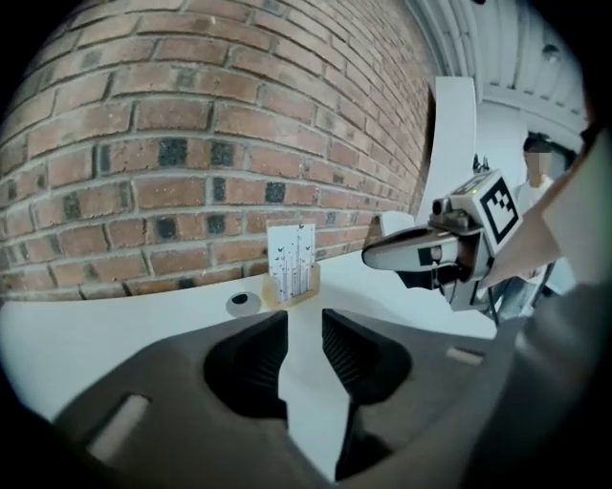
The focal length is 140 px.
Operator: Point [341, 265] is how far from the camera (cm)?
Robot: 40.9
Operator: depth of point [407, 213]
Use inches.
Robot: 33.2
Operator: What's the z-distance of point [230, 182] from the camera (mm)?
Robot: 222
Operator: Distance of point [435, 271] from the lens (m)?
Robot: 0.150
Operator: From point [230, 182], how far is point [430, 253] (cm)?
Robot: 29.4
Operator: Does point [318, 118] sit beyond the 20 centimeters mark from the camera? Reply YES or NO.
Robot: YES
